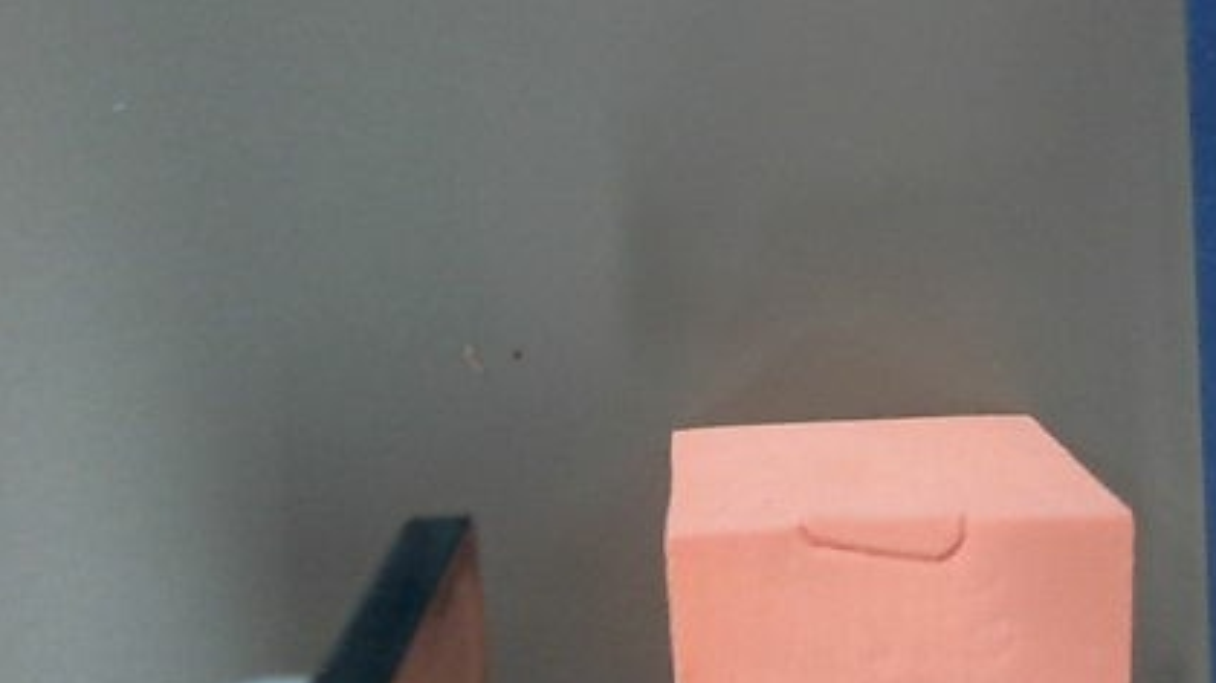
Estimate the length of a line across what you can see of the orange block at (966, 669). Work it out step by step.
True size ≈ 5.6 cm
Edges: (676, 669), (1127, 669)
Apparent size = 1127 - 676 = 451 px
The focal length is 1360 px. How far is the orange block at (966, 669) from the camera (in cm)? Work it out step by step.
Distance from the camera = focal length * true size / apparent size = 1360 * 5.6 / 451 = 16.9 cm
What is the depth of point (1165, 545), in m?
0.23
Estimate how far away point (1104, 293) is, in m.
0.23
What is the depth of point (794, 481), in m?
0.18
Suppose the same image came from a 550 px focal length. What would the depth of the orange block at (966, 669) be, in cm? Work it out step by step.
Distance from the camera = focal length * true size / apparent size = 550 * 5.6 / 451 = 6.8 cm
